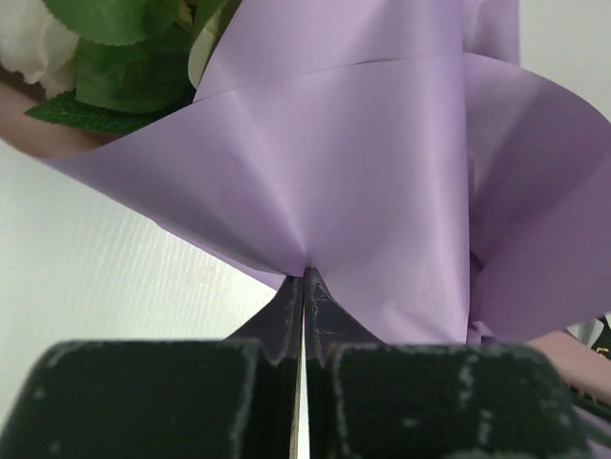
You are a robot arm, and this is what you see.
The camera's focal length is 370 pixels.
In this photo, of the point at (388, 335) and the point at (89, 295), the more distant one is the point at (89, 295).
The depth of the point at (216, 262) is 23.1 cm.
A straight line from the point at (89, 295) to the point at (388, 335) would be 16.8 cm long.
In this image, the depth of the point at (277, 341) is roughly 7.8 cm.
